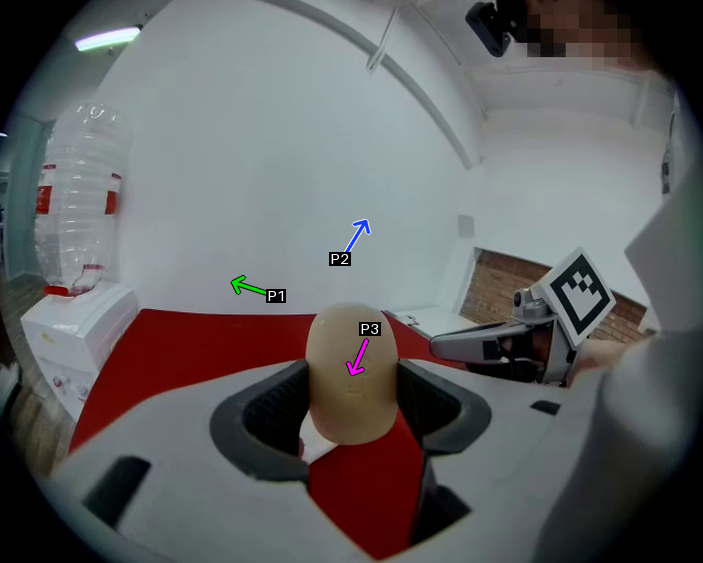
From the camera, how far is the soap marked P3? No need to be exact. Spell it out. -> Four inches.
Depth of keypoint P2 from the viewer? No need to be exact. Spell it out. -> Twenty-nine inches.
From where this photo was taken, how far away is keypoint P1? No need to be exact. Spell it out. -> Twenty inches.
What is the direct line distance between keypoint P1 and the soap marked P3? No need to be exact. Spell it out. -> Twenty-three inches.
